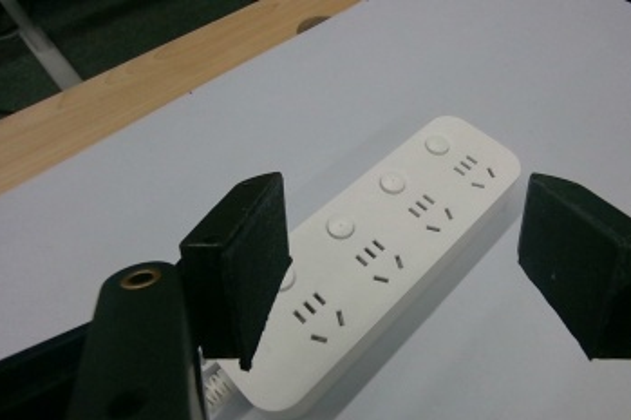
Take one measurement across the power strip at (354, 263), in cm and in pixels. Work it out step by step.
Actual span: about 20.1 cm
Opposite edges: (237, 386), (480, 133)
Span in the image = sqrt((480 - 237)^2 + (386 - 133)^2) = 351 px
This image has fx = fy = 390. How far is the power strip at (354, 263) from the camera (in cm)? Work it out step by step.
Distance from the camera = focal length * actual span / span in the image = 390 * 20.1 / 351 = 22.3 cm
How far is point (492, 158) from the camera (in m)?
0.25
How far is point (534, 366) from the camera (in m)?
0.21
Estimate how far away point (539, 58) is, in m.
0.35
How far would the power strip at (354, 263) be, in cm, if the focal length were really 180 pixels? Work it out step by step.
Distance from the camera = focal length * actual span / span in the image = 180 * 20.1 / 351 = 10.3 cm
